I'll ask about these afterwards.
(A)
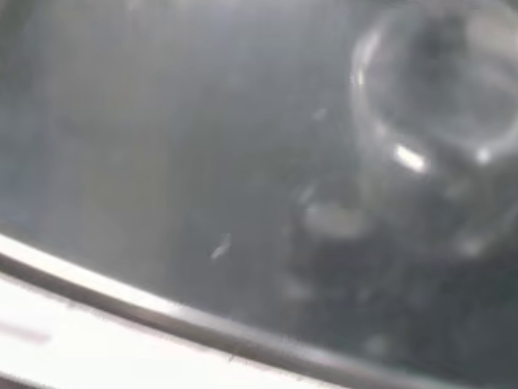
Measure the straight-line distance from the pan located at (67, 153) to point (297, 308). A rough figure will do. roughly 64 mm
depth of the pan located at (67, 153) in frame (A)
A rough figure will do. roughly 218 mm
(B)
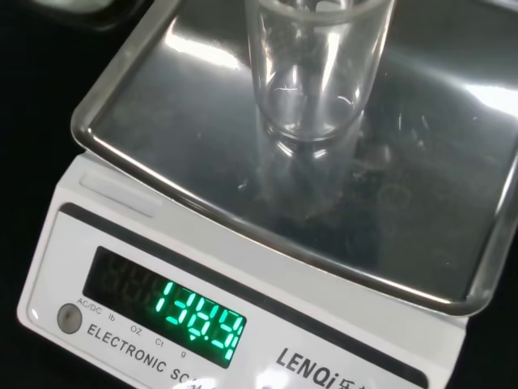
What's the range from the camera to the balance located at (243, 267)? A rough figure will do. roughly 215 mm
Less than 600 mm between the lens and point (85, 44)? yes
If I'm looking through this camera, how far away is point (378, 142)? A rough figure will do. roughly 220 mm
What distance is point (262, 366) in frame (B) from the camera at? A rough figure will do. roughly 211 mm
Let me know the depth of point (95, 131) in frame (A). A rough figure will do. roughly 219 mm
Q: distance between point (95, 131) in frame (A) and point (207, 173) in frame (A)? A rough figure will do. roughly 29 mm
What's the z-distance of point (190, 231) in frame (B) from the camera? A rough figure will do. roughly 221 mm
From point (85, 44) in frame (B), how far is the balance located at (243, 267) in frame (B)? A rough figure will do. roughly 179 mm
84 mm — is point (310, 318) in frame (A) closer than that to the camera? no
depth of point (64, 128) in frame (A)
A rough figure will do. roughly 220 mm
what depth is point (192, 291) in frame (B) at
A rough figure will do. roughly 219 mm
